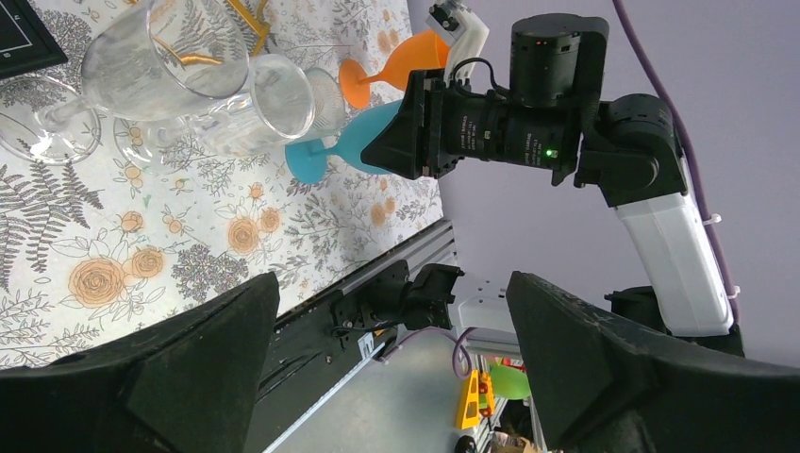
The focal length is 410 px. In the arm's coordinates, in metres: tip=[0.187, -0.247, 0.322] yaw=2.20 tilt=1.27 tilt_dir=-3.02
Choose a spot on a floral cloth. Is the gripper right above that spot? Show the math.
Floral cloth: at (128, 243)
Going straight down, the gripper lands at: (62, 278)
Gap right in the image: about 0.045 m
Gap up in the image: about 0.031 m
Image right, in the arm's axes = (cos(yaw), sin(yaw)) = (cos(2.20), sin(2.20)) = (-0.589, 0.808)
Image up, in the arm's axes = (-sin(yaw), cos(yaw)) = (-0.808, -0.589)
Move = gap right * image right + gap up * image up = 0.045 * (-0.589, 0.808) + 0.031 * (-0.808, -0.589) = (-0.052, 0.018) m
Goal = tip + move = (0.187, -0.247) + (-0.052, 0.018) = (0.135, -0.229) m
Length of the move = sqrt((-0.052)^2 + 0.018^2) = 0.055 m
Lined up (within 0.02 m)? 0.055 >= 0.02, so no
